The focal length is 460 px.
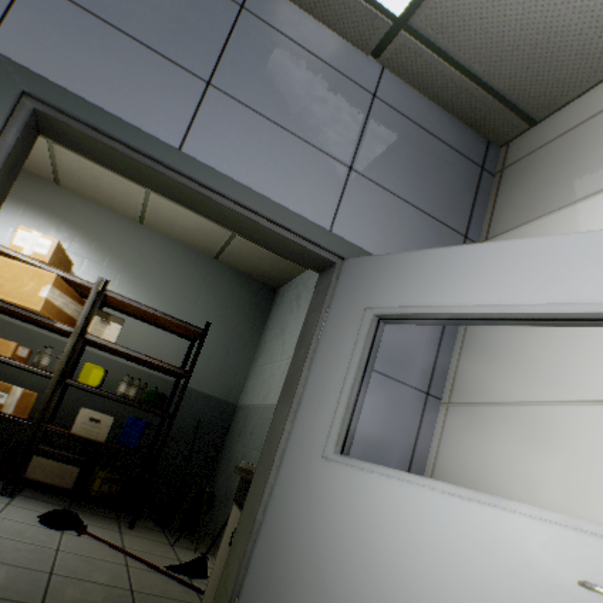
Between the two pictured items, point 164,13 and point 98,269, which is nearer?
point 164,13

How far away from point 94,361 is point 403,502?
4598 mm

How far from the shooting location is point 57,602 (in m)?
2.19

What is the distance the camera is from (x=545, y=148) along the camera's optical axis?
2664 mm

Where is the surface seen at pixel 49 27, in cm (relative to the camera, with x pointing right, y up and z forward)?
(-107, 113, 203)

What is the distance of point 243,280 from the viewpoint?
617cm

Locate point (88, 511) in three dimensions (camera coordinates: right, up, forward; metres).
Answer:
(-2.21, -2.19, 4.42)

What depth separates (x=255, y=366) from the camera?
5.78 meters

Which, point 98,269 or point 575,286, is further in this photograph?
point 98,269

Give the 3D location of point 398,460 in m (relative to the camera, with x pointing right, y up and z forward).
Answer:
(0.50, -0.82, 2.27)

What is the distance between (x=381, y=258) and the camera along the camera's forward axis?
6.93 ft

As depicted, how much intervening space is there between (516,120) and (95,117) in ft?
7.49

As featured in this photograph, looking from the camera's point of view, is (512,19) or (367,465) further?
(512,19)

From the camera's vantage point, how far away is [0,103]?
1847mm

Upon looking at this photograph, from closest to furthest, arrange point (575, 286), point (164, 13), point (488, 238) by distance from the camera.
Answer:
1. point (575, 286)
2. point (164, 13)
3. point (488, 238)

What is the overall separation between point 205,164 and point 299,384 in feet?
3.62

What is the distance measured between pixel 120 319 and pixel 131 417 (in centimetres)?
107

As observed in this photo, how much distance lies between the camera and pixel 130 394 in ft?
15.8

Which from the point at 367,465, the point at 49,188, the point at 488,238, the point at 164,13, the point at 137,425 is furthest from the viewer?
the point at 49,188

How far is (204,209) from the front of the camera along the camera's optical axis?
2269 millimetres

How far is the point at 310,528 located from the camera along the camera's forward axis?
166cm

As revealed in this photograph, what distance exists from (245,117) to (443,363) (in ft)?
5.36

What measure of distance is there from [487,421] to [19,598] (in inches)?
97.9
